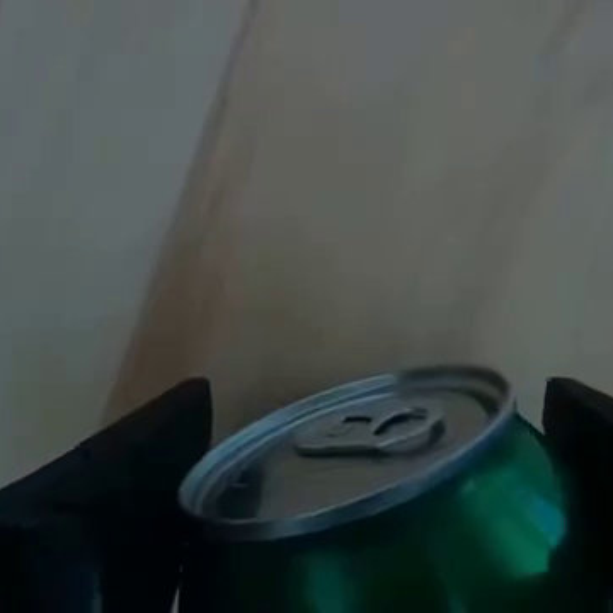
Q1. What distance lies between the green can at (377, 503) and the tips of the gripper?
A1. 0.033 meters

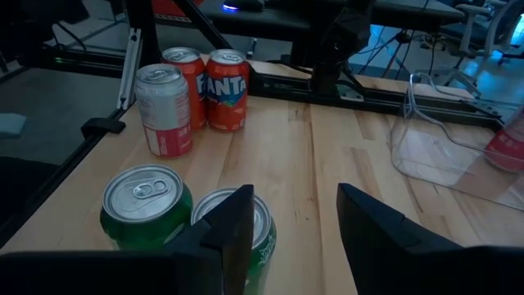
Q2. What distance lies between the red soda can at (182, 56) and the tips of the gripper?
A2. 0.338 meters

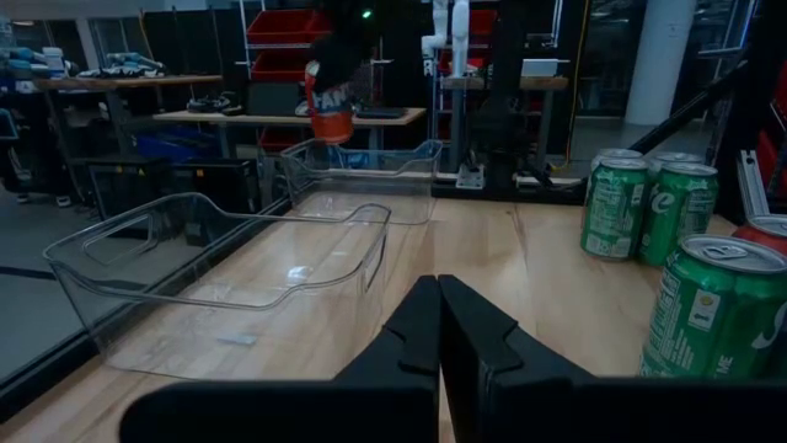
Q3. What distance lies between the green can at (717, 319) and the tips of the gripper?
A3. 0.233 meters

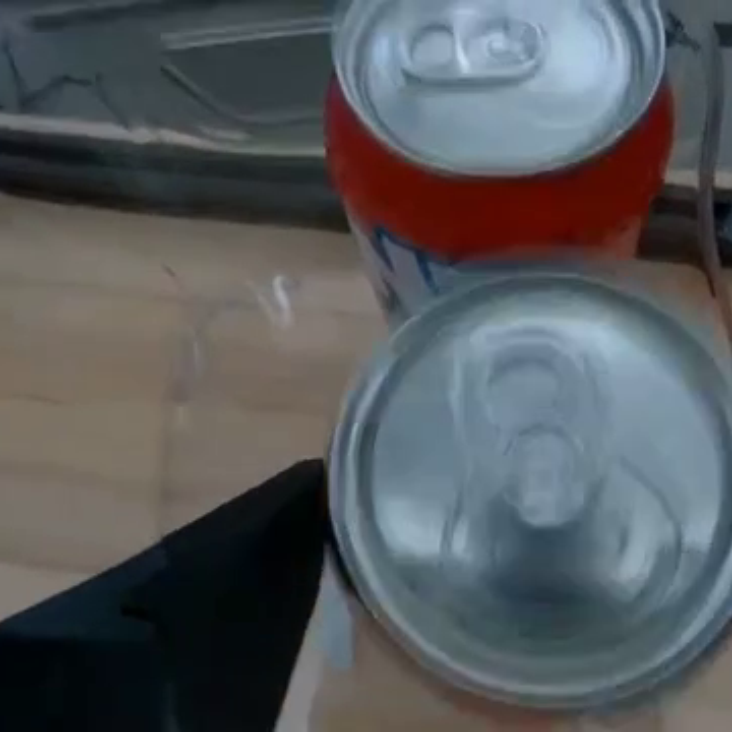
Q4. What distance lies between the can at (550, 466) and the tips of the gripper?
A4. 0.026 meters

